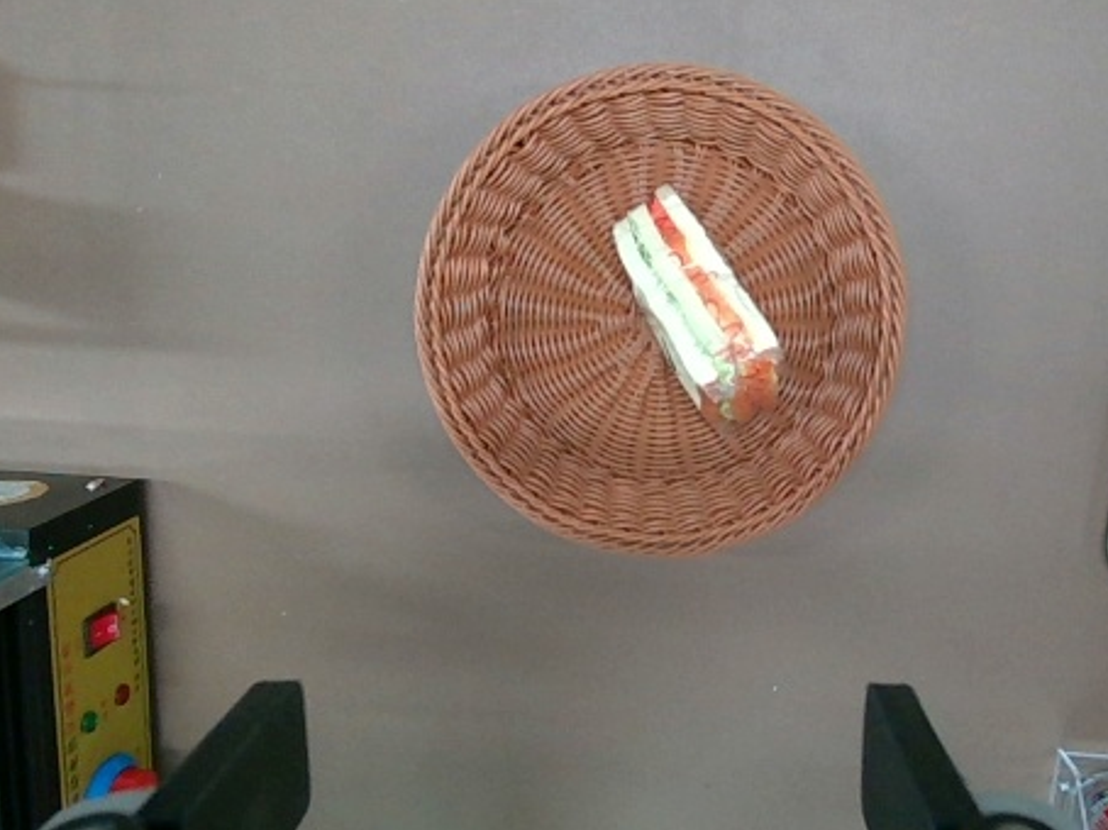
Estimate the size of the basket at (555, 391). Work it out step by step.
Actual size ≈ 28.9 cm
Edges: (638, 550), (682, 66)
Size in the image = √((682 - 638)² + (550 - 66)²) = 486 px
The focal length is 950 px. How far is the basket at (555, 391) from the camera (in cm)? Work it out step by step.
Depth = focal length × actual size / size in the image = 950 × 28.9 / 486 = 56.5 cm
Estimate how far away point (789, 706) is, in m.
0.663
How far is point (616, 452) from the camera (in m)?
0.620
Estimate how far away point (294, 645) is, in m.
0.667
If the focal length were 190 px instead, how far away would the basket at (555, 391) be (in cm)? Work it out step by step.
Depth = focal length × actual size / size in the image = 190 × 28.9 / 486 = 11.3 cm
